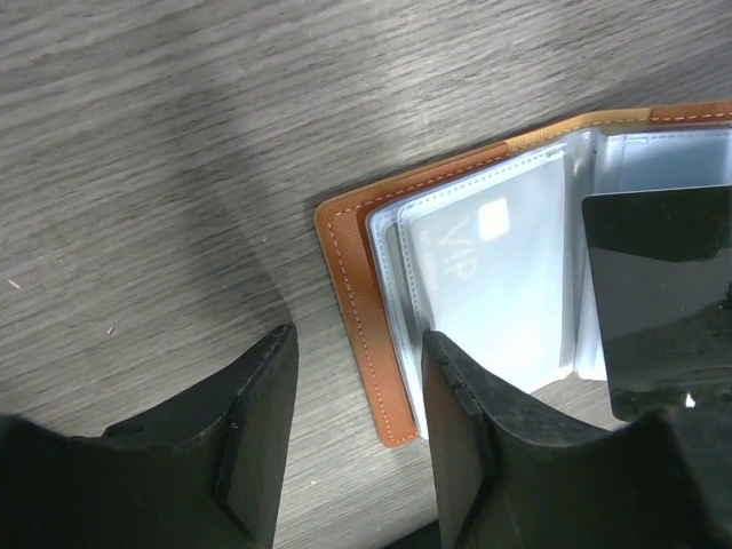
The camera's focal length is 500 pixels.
From the fingertips, the distance to the thin dark glossy card located at [707, 254] comes to 10 centimeters.
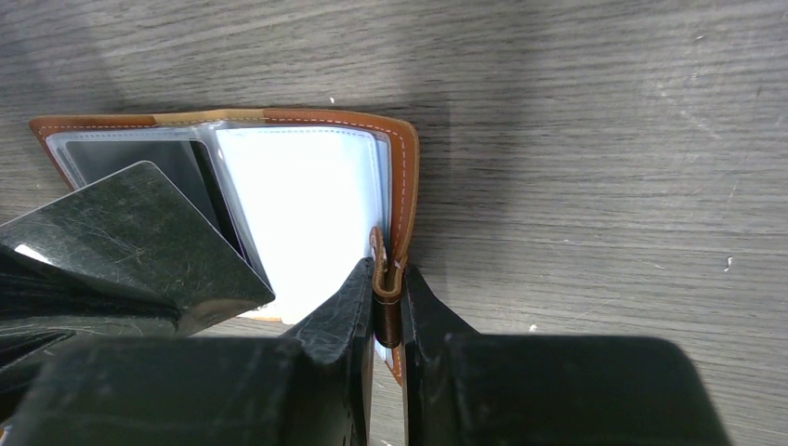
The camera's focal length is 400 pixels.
From the fingertips, the distance to the card holder located at [192, 132] comes to 8 centimeters.
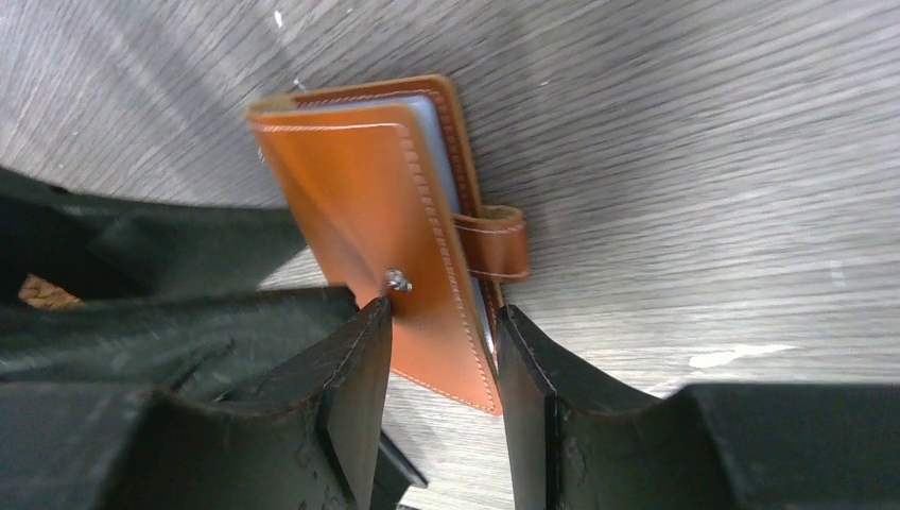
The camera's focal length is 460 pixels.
From the fingertips, the distance to the card holder located at [364, 143] comes to 6 centimeters.
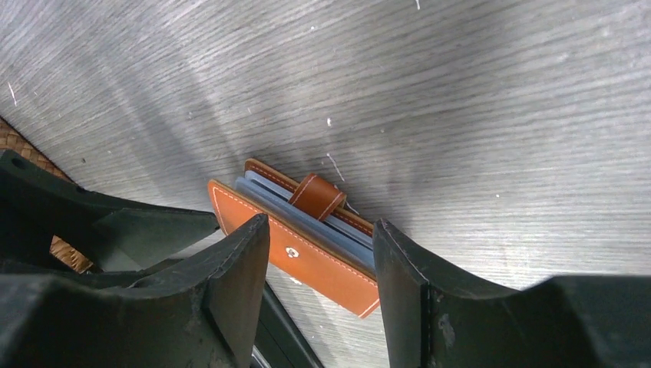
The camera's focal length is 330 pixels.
From the fingertips, the distance to the snap-tab strap located at [317, 197] comes to 3 centimeters.
